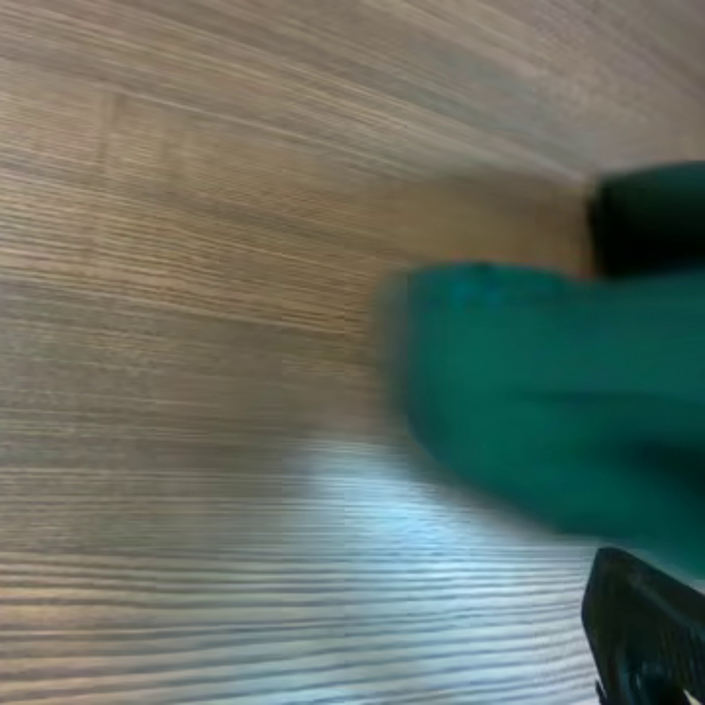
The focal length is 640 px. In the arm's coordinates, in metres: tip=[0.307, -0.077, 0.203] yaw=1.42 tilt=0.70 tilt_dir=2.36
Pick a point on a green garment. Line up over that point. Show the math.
Green garment: pixel (666, 402)
Where the gripper would land: (68, 467)
Error right in the picture ≈ 0.223 m
Error up in the picture ≈ 0.031 m
Picture right, in the arm's axes = (cos(yaw), sin(yaw)) = (cos(1.42), sin(1.42)) = (0.150, 0.989)
Picture up, in the arm's axes = (-sin(yaw), cos(yaw)) = (-0.989, 0.150)
Move = error right × picture right + error up × picture up = 0.223 × (0.150, 0.989) + 0.031 × (-0.989, 0.150) = (0.003, 0.225) m
New position = tip + move = (0.307, -0.077) + (0.003, 0.225) = (0.310, 0.148) m
Length of the move = √(0.003² + 0.225²) = 0.225 m
Already lined up (within 0.02 m)? 0.225 ≥ 0.02, so no
